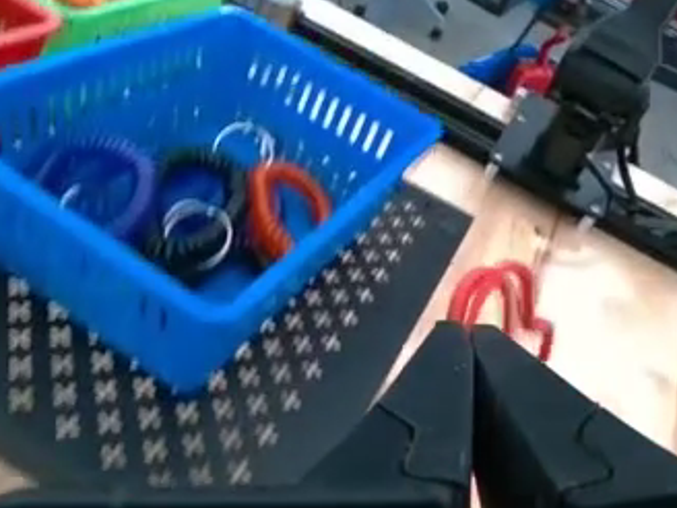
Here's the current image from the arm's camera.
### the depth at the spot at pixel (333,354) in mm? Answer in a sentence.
The range from the camera to the spot at pixel (333,354) is 250 millimetres.

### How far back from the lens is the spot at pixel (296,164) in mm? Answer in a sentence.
Relative to the camera, the spot at pixel (296,164) sits at a depth of 313 millimetres.

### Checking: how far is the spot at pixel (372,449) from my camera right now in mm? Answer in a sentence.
Judging by eye, the spot at pixel (372,449) is 66 millimetres from the camera.

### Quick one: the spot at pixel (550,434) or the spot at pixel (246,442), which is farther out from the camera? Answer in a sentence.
In this photo, of the spot at pixel (246,442) and the spot at pixel (550,434), the more distant one is the spot at pixel (246,442).

